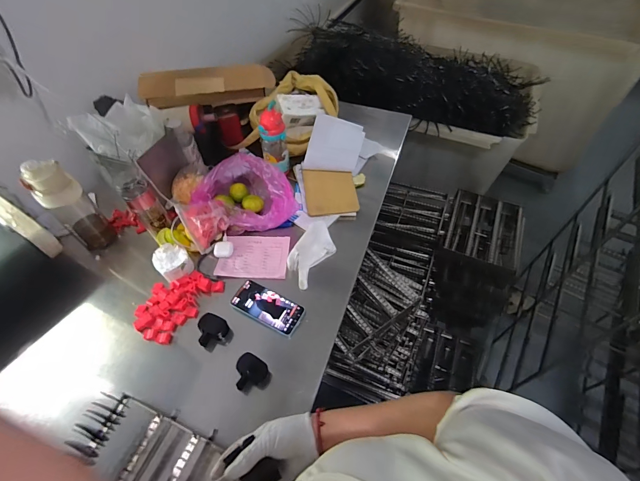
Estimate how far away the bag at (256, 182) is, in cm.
86.3
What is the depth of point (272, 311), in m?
0.726
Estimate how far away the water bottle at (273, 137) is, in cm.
92.7
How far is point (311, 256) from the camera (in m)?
0.792
